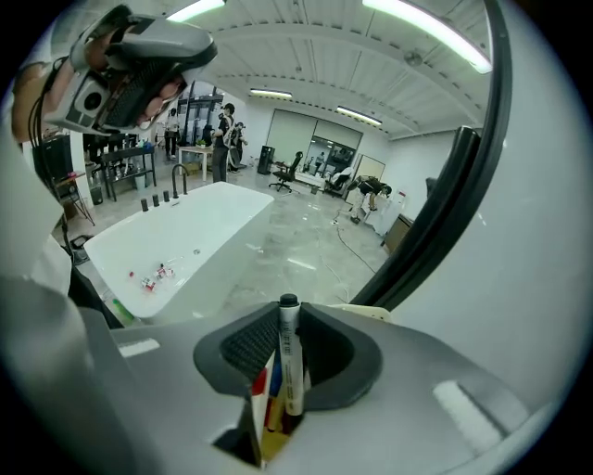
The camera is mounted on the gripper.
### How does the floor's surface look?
Shiny, with marble-like veining

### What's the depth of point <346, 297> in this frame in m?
1.41 m.

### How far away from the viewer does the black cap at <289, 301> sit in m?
0.10 m.

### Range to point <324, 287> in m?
1.46 m.

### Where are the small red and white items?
They are lying inside the white bathtub.

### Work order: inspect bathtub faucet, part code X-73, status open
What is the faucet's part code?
X-73

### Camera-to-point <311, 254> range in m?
1.87 m.

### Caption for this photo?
Gripper view of a bathtub in a bright workshop

